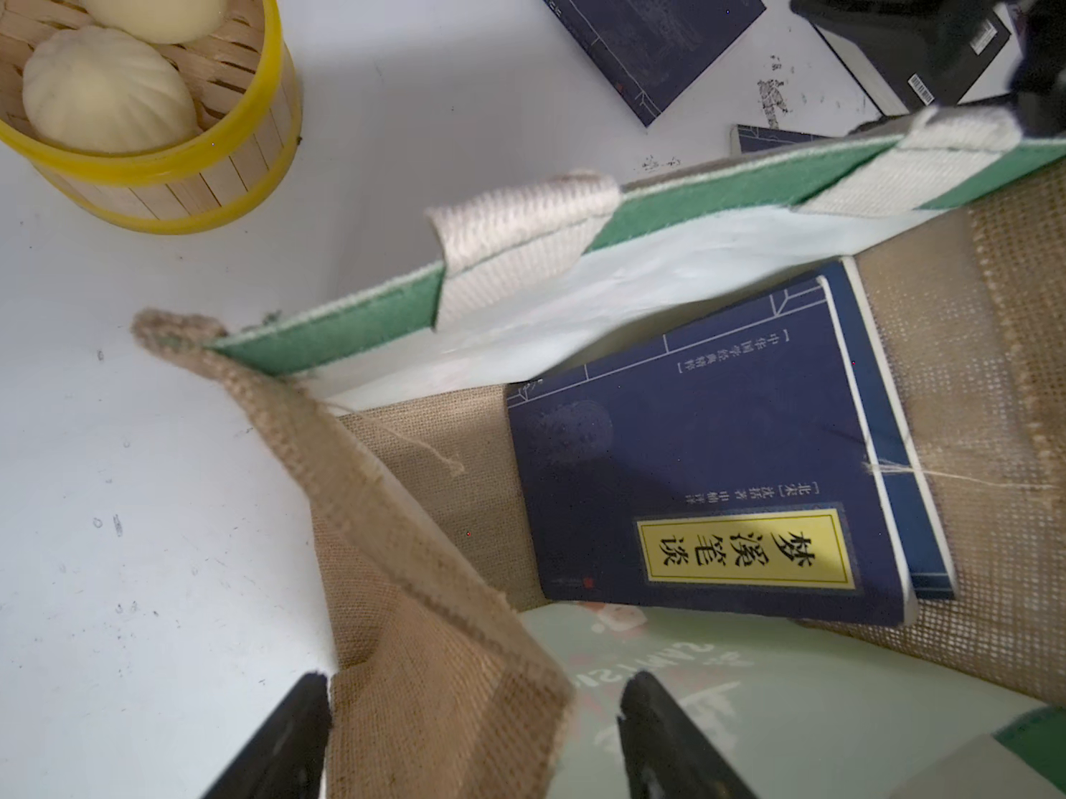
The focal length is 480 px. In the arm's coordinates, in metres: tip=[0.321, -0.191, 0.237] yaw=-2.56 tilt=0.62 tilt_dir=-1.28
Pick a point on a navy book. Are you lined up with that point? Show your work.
Navy book: at (722, 479)
Where the gripper would land if it went straight down: (403, 550)
Error right in the picture ≈ 0.138 m
Error up in the picture ≈ 0.041 m
Picture right, in the arm's axes = (cos(yaw), sin(yaw)) = (cos(-2.56), sin(-2.56)) = (-0.836, -0.549)
Picture up, in the arm's axes = (-sin(yaw), cos(yaw)) = (0.549, -0.836)
Move = error right · picture right + error up · picture up = 0.138 · (-0.836, -0.549) + 0.041 · (0.549, -0.836) = (-0.093, -0.110) m
Target = tip + move = (0.321, -0.191) + (-0.093, -0.110) = (0.228, -0.301) m
Distance to move = √((-0.093)² + (-0.110)²) = 0.144 m
Lined up (within 0.02 m)? 0.144 ≥ 0.02, so no
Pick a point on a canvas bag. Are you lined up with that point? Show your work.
Canvas bag: at (1014, 327)
Where the gripper would land if it went straight down: (403, 550)
Error right in the picture ≈ 0.182 m
Error up in the picture ≈ 0.085 m
Picture right, in the arm's axes = (cos(yaw), sin(yaw)) = (cos(-2.56), sin(-2.56)) = (-0.836, -0.549)
Picture up, in the arm's axes = (-sin(yaw), cos(yaw)) = (0.549, -0.836)
Move = error right · picture right + error up · picture up = 0.182 · (-0.836, -0.549) + 0.085 · (0.549, -0.836) = (-0.105, -0.171) m
Target = tip + move = (0.321, -0.191) + (-0.105, -0.171) = (0.216, -0.362) m
Distance to move = √((-0.105)² + (-0.171)²) = 0.201 m
Lined up (within 0.02 m)? 0.201 ≥ 0.02, so no
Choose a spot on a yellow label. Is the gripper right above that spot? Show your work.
Yellow label: at (780, 548)
Where the gripper would land if it went straight down: (403, 550)
Error right in the picture ≈ 0.152 m
Error up in the picture ≈ 0.013 m
Picture right, in the arm's axes = (cos(yaw), sin(yaw)) = (cos(-2.56), sin(-2.56)) = (-0.836, -0.549)
Picture up, in the arm's axes = (-sin(yaw), cos(yaw)) = (0.549, -0.836)
Move = error right · picture right + error up · picture up = 0.152 · (-0.836, -0.549) + 0.013 · (0.549, -0.836) = (-0.120, -0.094) m
Target = tip + move = (0.321, -0.191) + (-0.120, -0.094) = (0.201, -0.285) m
Distance to move = √((-0.120)² + (-0.094)²) = 0.152 m
Lined up (within 0.02 m)? 0.152 ≥ 0.02, so no
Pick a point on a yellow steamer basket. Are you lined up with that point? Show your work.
Yellow steamer basket: at (182, 189)
Where the gripper would land if it went straight down: (403, 550)
Error right in the picture ≈ -0.127 m
Error up in the picture ≈ 0.191 m
Picture right, in the arm's axes = (cos(yaw), sin(yaw)) = (cos(-2.56), sin(-2.56)) = (-0.836, -0.549)
Picture up, in the arm's axes = (-sin(yaw), cos(yaw)) = (0.549, -0.836)
Move = error right · picture right + error up · picture up = -0.127 · (-0.836, -0.549) + 0.191 · (0.549, -0.836) = (0.211, -0.090) m
Target = tip + move = (0.321, -0.191) + (0.211, -0.090) = (0.532, -0.281) m
Distance to move = √(0.211² + (-0.090)²) = 0.229 m
Lined up (within 0.02 m)? 0.229 ≥ 0.02, so no
